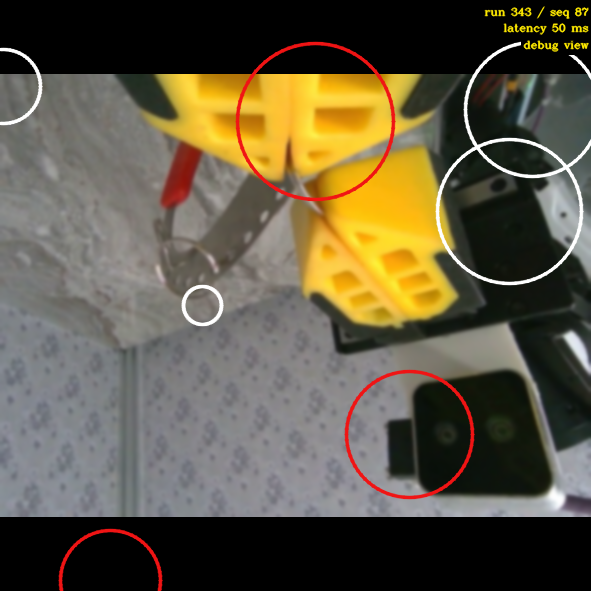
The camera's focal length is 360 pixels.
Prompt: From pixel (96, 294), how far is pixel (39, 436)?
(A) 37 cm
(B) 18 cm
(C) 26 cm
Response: C

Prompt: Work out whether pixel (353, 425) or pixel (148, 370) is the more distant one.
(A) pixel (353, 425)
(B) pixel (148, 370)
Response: B

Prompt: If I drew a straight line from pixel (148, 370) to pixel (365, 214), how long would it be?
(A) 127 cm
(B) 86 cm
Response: B

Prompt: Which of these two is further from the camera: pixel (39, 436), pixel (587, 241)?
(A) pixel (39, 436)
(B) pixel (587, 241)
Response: A

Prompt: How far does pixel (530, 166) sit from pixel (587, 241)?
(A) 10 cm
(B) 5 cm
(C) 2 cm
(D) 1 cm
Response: A

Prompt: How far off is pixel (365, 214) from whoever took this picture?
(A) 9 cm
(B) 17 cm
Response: A

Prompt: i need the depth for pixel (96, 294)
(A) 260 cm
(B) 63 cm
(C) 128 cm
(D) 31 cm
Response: B

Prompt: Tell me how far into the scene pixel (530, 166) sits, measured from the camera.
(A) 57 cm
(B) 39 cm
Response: B

